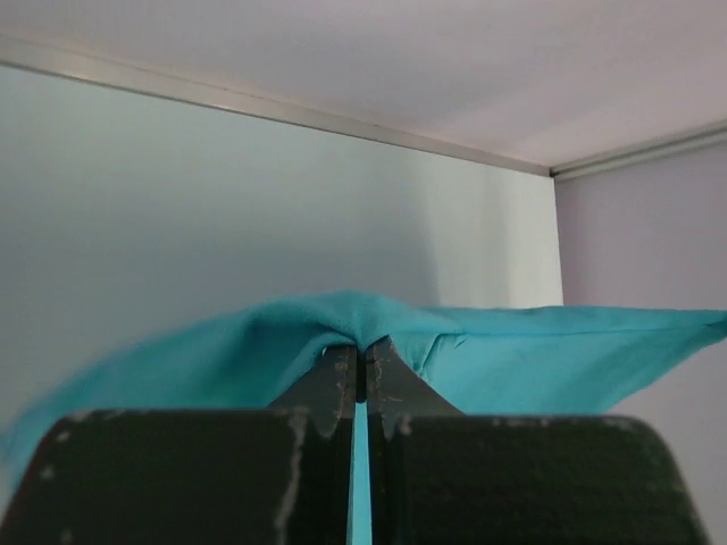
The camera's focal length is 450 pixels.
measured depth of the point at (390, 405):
7.7 cm
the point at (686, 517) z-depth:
2.9 cm
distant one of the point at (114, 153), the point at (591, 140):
the point at (591, 140)
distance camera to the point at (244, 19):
35.6 cm
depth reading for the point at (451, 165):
68.8 cm
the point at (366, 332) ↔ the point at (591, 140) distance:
75.9 cm
